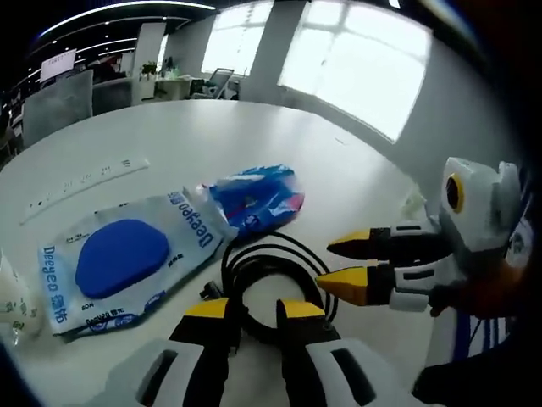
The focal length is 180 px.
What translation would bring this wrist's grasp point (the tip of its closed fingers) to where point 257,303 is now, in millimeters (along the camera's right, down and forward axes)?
(-3, 35, 36)

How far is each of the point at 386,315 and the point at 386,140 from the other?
2.049m

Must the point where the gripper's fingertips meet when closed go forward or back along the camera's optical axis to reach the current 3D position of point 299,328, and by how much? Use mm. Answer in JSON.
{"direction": "back", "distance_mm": 53}

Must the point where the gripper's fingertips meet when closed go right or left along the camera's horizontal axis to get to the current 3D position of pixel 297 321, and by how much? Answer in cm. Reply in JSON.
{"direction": "right", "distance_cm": 2.0}

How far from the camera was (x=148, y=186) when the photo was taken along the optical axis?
0.768ft

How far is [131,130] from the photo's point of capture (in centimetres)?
36.5

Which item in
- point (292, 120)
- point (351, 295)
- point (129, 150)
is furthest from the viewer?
point (292, 120)

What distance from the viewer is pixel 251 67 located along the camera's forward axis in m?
2.333

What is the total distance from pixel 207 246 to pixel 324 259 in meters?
0.146

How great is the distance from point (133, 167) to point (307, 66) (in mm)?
2666

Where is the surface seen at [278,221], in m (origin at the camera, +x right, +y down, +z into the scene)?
(0.020, 0.008, 0.236)

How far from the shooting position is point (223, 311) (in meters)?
0.085

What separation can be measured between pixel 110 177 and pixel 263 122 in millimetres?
517

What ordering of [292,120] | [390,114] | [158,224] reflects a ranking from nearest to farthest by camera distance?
[158,224] → [292,120] → [390,114]

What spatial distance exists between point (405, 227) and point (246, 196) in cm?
18.6

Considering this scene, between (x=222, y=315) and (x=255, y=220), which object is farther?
(x=255, y=220)

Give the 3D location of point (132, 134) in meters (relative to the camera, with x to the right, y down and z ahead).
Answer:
(-0.344, -0.215, 0.347)

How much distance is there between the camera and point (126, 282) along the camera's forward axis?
128mm

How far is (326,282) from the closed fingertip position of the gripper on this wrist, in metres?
0.054

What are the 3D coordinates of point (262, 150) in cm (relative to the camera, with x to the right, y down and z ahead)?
(0.0, -15.1, 39.8)

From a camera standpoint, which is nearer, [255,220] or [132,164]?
[255,220]

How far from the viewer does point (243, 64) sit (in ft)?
7.959

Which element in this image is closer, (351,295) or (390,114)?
(351,295)

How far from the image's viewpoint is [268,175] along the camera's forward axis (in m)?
0.245

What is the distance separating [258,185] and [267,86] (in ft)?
9.572

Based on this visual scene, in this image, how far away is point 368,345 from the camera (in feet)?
0.458

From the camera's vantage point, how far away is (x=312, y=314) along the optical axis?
0.084 meters
